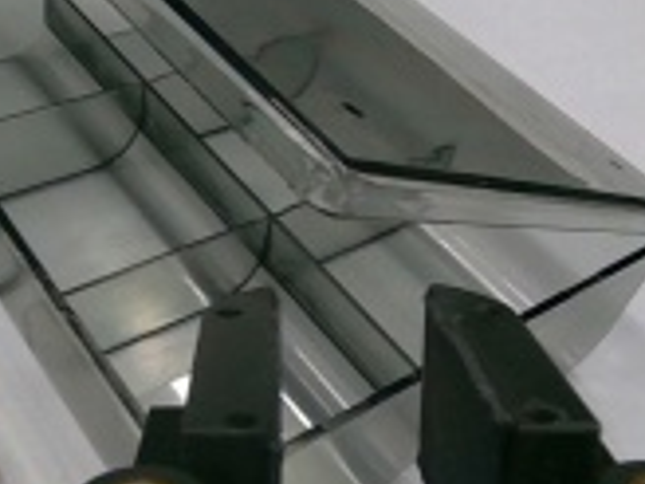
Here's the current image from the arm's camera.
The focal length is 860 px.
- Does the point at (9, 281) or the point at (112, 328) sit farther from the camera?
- The point at (112, 328).
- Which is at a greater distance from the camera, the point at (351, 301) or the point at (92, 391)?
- The point at (351, 301).
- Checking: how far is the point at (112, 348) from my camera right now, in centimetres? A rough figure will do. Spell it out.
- Nineteen centimetres.
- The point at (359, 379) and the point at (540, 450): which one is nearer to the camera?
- The point at (540, 450).
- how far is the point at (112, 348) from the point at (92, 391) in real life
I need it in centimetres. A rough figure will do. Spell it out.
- Four centimetres.
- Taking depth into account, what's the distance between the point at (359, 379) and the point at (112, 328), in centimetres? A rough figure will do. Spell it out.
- Six centimetres.
